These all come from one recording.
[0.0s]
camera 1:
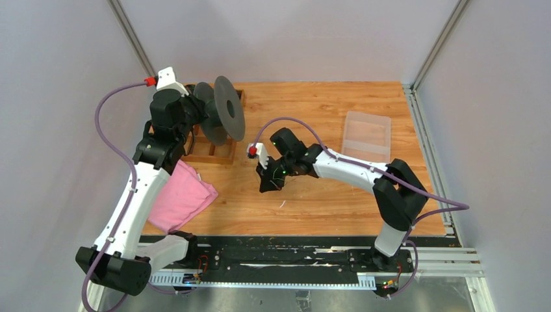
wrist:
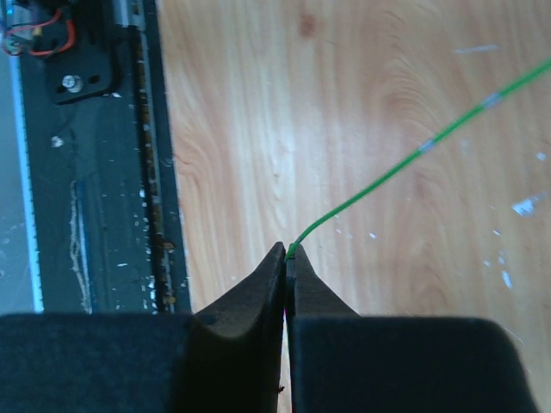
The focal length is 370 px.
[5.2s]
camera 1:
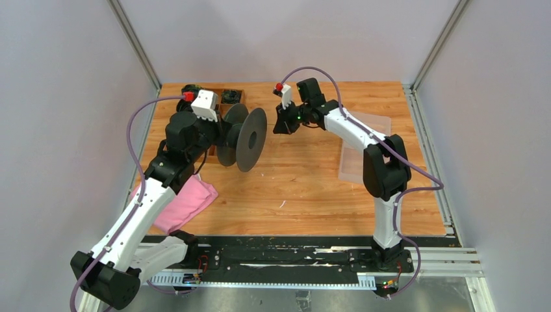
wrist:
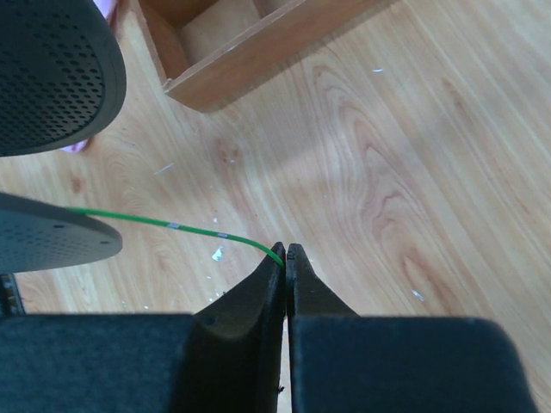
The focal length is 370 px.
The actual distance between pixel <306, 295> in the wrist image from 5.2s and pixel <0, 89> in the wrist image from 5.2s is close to 5.3 inches.
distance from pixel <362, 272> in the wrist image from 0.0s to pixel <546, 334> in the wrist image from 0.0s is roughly 4.2 inches
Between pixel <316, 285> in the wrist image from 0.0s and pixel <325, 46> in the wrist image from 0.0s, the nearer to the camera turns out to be pixel <316, 285> in the wrist image from 0.0s.
